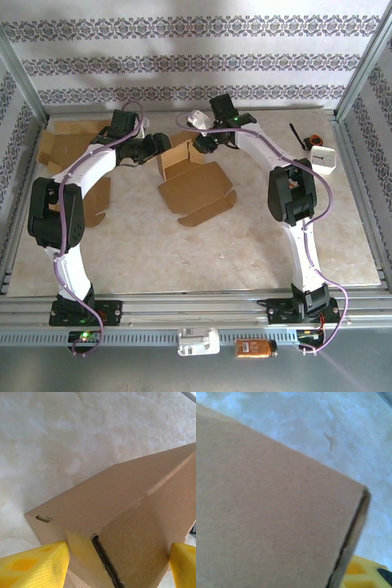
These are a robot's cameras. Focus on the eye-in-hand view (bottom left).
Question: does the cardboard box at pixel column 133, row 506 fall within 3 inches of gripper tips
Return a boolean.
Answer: true

